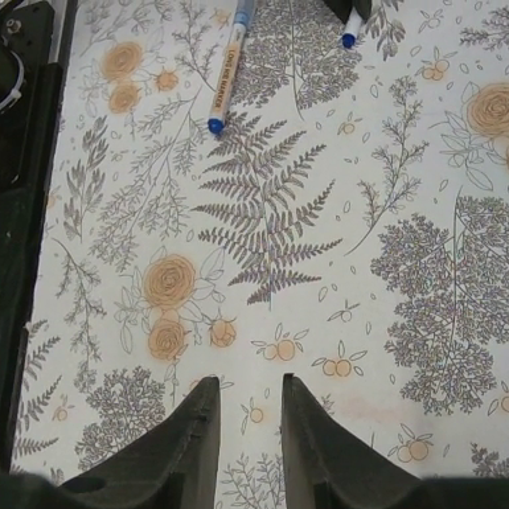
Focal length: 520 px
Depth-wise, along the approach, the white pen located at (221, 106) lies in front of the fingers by 27.9 centimeters.
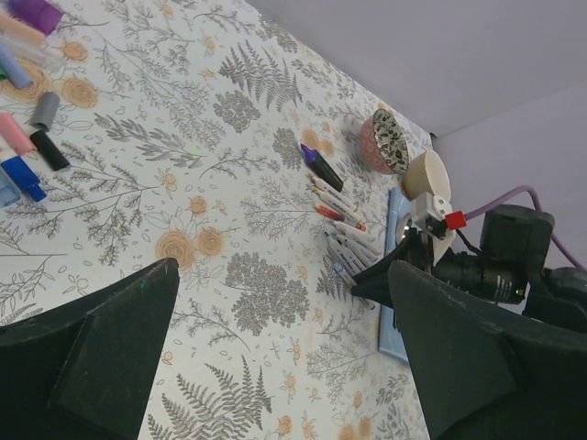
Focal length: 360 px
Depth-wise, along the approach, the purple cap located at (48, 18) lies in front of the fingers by 22.9 centimeters.
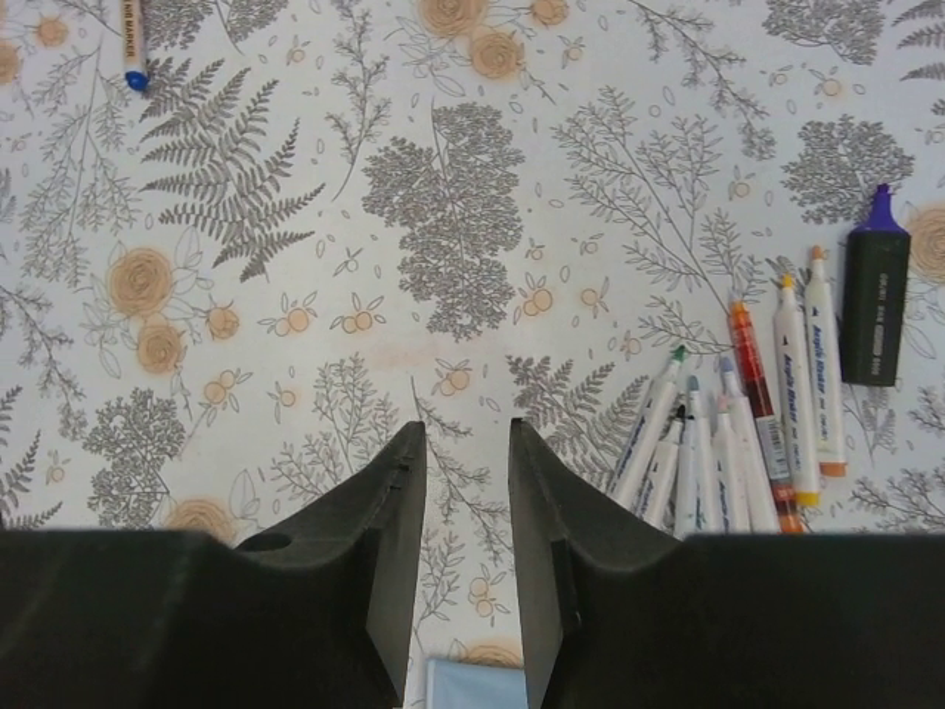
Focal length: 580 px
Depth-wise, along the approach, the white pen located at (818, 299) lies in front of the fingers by 12.2 centimeters.
